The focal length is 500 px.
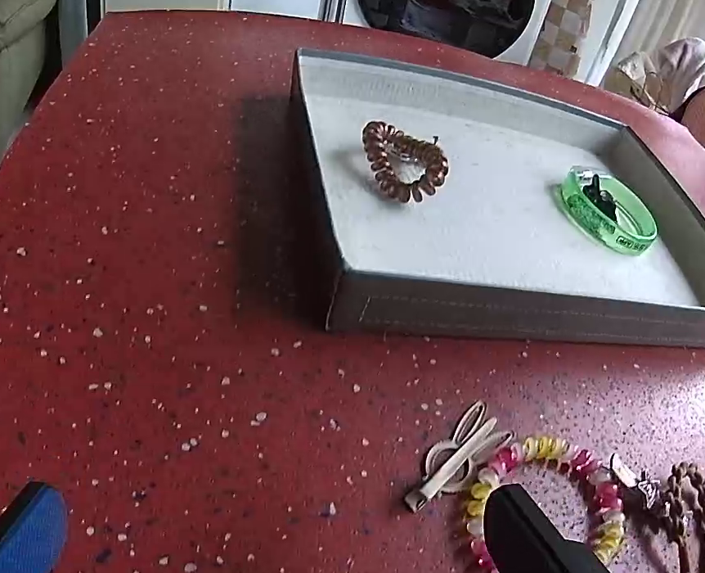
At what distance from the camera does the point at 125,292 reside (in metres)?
0.193

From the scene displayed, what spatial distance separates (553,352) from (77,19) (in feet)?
3.767

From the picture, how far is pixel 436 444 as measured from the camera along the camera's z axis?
6.95 inches

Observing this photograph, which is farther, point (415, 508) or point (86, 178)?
point (86, 178)

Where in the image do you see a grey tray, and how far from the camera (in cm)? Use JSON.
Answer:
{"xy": [541, 304], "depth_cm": 19.9}

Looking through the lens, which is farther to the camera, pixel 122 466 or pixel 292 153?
pixel 292 153

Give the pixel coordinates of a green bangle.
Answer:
(608, 207)

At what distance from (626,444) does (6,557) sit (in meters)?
0.232

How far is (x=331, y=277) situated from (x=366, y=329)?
1.01 inches

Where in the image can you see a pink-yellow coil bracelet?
[545,511]

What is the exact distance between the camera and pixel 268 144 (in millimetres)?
287

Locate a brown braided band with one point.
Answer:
(696, 532)

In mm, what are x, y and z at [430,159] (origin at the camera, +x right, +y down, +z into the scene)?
(43, -68, 263)

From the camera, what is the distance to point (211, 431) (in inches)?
6.34

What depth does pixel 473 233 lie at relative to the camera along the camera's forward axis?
0.861ft

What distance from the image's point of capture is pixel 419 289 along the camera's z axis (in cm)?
18.3

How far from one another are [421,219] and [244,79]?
0.182 metres

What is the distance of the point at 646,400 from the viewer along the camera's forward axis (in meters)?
0.220

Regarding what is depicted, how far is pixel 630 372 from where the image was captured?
0.757 feet

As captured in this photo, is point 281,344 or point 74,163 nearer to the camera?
point 281,344

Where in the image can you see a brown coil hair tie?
(406, 161)

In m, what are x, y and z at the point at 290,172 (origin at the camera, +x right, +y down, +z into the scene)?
(-0.033, -0.063, 0.272)

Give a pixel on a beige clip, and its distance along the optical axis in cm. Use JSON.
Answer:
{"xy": [456, 456], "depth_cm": 17.2}
